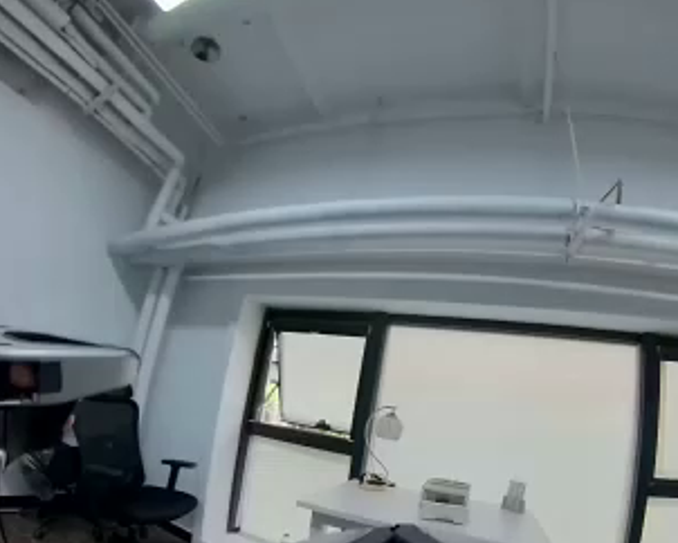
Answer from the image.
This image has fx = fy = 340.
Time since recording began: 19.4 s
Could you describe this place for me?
It looks like an office-style room with pale walls and white pipes running along the wall and up to the ceiling. Dark-framed windows let in light behind a white surface with a few items on it, and there is some seating off to one side.
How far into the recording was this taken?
19.4 s
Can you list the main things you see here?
Pipes, windows, office chair, desk, lamp, printer-like box
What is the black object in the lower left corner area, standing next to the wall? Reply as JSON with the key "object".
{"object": "office chair"}
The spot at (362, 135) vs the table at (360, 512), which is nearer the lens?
Closer: the table at (360, 512)
